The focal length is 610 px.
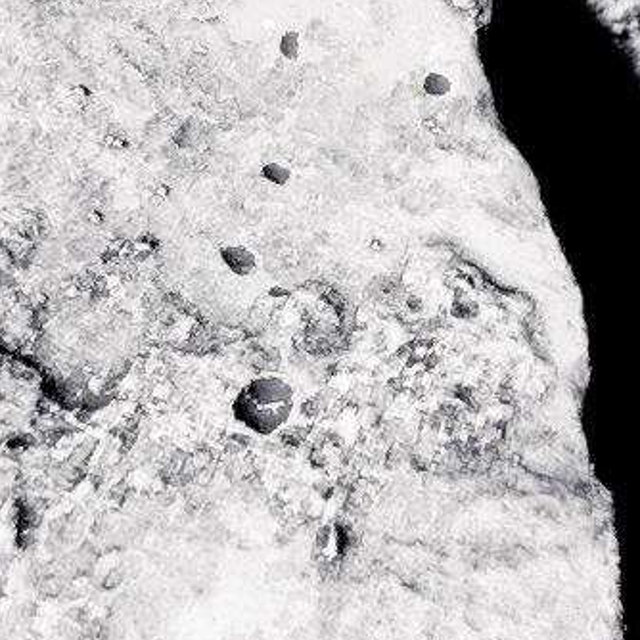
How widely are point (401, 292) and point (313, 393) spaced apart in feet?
0.99

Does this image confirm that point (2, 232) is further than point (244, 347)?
Yes

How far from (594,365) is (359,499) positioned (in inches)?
56.2

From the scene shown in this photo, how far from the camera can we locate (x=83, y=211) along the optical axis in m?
1.46

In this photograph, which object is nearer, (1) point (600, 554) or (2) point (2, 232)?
(1) point (600, 554)

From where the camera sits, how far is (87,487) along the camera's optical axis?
119 centimetres

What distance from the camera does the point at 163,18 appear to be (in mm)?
1648

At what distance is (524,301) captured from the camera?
1.31m

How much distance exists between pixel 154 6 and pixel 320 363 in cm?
113

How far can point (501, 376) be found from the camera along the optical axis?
1.21 meters

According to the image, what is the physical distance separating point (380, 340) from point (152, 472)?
1.59 ft

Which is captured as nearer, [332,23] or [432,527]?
[432,527]

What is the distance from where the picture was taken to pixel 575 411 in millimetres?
1219

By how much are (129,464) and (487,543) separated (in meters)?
0.65

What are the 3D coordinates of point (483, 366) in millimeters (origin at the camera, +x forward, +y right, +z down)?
(1208, 329, 88)

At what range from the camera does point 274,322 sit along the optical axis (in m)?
1.32

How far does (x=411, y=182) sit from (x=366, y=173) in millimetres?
118

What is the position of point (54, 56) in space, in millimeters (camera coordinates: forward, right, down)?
(1552, -666, -674)

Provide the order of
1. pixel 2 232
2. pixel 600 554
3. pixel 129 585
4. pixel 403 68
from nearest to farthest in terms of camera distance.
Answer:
pixel 600 554 → pixel 129 585 → pixel 2 232 → pixel 403 68

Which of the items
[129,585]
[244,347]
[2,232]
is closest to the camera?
[129,585]

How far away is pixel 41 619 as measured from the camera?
3.58ft

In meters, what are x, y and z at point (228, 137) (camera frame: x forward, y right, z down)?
(1.61, -0.24, -0.49)

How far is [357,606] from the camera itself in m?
0.99
